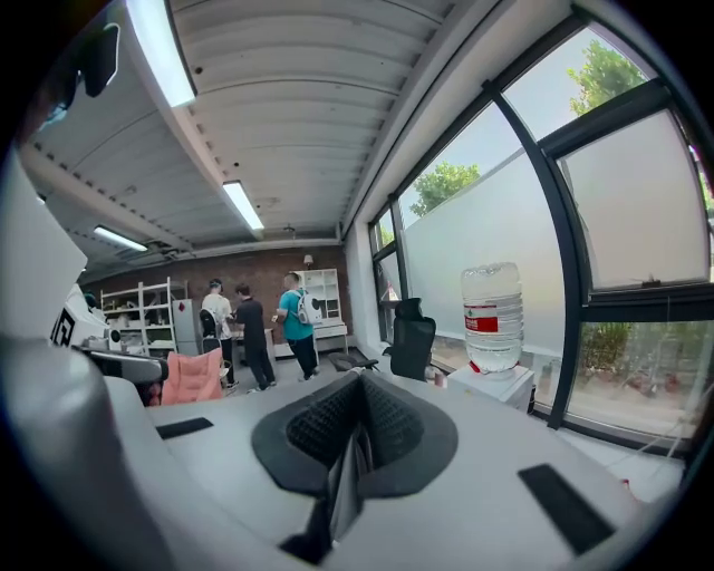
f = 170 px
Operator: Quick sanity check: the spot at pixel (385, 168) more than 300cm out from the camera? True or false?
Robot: False.
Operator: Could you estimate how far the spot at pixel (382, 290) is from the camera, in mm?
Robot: 3197mm.
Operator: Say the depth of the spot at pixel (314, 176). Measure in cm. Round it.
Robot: 213cm.
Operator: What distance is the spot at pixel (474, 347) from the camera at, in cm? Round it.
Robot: 61cm.
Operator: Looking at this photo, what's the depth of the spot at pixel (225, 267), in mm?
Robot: 3444mm.
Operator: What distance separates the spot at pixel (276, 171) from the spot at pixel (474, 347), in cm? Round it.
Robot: 269cm.
